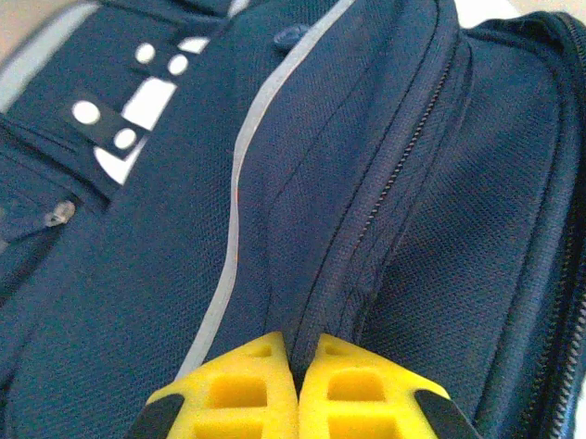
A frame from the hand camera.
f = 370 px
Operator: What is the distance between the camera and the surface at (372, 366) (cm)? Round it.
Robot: 7 centimeters
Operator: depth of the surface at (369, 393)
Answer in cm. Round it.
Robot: 7 centimeters
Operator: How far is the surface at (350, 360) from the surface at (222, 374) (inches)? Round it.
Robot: 1 inch
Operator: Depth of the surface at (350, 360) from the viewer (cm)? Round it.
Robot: 8 centimeters
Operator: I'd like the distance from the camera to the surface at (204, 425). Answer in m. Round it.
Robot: 0.06 meters
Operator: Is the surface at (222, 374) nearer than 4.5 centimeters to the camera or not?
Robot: no
